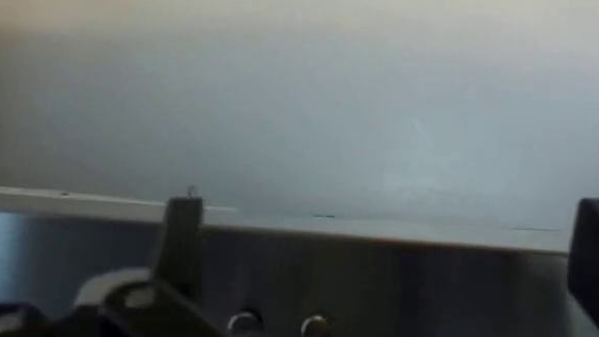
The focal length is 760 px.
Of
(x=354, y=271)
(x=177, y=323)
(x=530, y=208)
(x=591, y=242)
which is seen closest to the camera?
(x=177, y=323)

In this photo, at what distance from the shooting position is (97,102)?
73.2cm

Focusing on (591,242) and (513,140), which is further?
(513,140)

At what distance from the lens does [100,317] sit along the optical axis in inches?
4.58

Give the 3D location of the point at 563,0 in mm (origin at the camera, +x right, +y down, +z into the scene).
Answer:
(255, -164, 756)

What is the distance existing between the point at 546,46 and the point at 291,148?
0.27m

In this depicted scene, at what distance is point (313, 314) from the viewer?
8.14 inches

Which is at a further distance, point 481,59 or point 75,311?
point 481,59

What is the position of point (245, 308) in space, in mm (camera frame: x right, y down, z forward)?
(-15, 38, 206)

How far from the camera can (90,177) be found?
72.5 cm

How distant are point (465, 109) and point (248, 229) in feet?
1.86

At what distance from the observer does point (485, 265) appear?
20.9 cm

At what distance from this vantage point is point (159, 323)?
11.0 centimetres

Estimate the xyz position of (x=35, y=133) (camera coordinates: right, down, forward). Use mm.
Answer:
(-259, -35, 727)

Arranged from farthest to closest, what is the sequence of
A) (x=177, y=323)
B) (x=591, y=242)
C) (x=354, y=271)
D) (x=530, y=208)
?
(x=530, y=208) → (x=354, y=271) → (x=591, y=242) → (x=177, y=323)

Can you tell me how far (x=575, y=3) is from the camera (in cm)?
75.6

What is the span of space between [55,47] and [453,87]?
0.39 m

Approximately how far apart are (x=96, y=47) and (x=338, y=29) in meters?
0.24

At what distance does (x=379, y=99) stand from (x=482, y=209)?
14.2 cm

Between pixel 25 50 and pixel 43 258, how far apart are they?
0.58m

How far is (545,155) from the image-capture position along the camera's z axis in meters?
0.74

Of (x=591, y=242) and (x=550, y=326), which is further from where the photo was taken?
(x=550, y=326)

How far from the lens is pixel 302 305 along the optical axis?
8.14 inches
